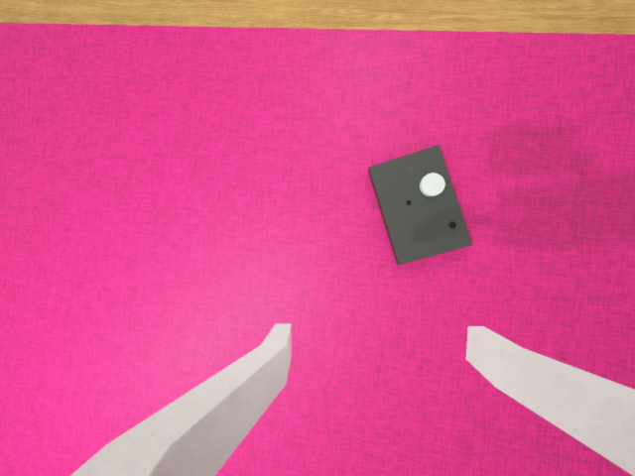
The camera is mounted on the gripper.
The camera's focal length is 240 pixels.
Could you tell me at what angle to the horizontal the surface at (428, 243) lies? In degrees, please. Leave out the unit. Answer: 0
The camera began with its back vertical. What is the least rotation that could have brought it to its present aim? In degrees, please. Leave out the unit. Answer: 83
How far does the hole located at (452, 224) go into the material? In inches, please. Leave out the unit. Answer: 0.3
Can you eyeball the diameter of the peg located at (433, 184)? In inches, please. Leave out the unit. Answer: 1.0
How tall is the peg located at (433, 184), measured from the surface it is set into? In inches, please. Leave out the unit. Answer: 0.3
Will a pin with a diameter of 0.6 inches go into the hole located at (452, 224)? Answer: No
